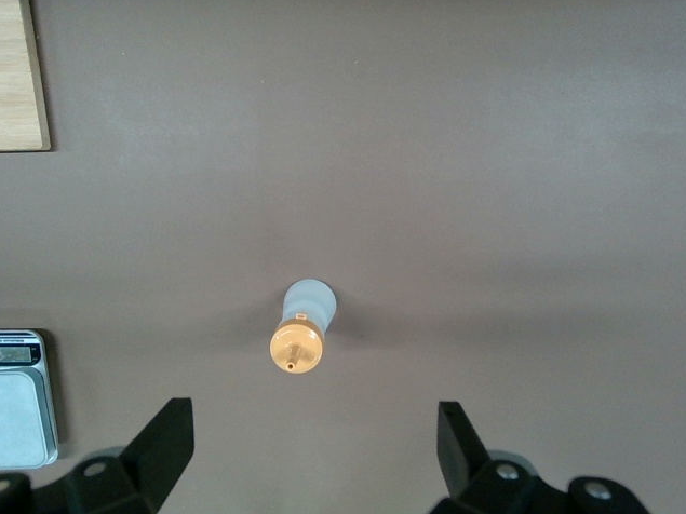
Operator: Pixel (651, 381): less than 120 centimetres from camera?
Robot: yes
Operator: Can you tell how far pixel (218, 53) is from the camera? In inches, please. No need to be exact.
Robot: 20 inches
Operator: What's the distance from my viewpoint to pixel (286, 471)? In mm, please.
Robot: 621 millimetres
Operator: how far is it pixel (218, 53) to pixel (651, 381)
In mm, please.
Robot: 734 millimetres
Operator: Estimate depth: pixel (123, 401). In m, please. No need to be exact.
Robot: 0.61 metres
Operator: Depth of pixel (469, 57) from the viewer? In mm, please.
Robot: 510 millimetres
